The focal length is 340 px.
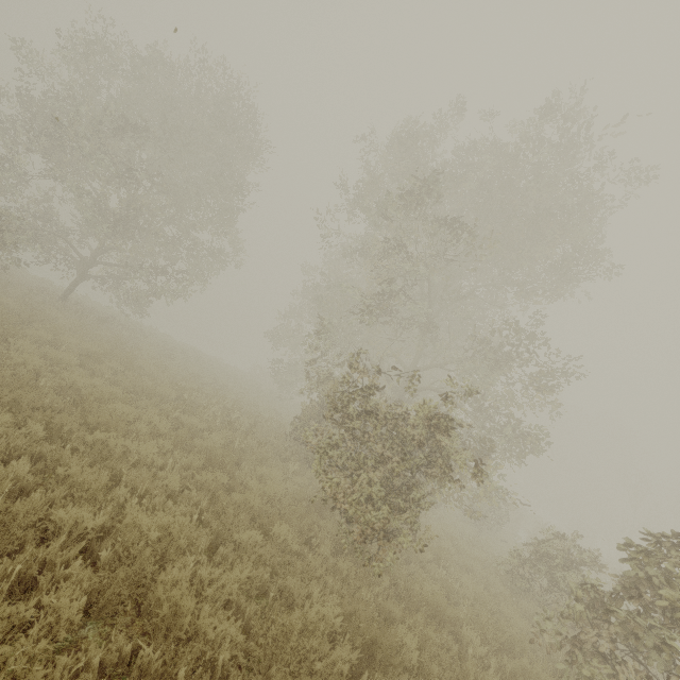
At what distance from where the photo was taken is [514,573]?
32.4 feet

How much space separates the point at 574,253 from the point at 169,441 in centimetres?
1542

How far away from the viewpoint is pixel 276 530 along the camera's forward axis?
18.4 ft

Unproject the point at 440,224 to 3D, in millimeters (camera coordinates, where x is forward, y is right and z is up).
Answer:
(10516, 3105, 3565)

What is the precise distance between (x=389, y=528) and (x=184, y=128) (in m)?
19.4

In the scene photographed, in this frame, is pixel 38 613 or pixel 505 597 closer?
pixel 38 613

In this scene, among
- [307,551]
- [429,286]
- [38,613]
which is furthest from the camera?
[429,286]

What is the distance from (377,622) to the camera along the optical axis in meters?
5.12

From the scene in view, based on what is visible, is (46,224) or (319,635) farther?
(46,224)

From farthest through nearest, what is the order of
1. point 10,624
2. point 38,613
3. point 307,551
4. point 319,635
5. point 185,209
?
1. point 185,209
2. point 307,551
3. point 319,635
4. point 38,613
5. point 10,624

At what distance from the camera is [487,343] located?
1283 cm

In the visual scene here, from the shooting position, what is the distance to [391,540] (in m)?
6.43

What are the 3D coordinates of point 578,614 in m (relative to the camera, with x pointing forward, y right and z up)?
(5.84, 4.09, -4.71)

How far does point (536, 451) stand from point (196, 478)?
1167cm

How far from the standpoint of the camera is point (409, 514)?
6387 mm

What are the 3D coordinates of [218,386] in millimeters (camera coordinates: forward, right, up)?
(18656, -6675, -2536)

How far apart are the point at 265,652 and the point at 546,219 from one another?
638 inches

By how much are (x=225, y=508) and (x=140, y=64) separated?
2073cm

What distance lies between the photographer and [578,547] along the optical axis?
9.81 meters
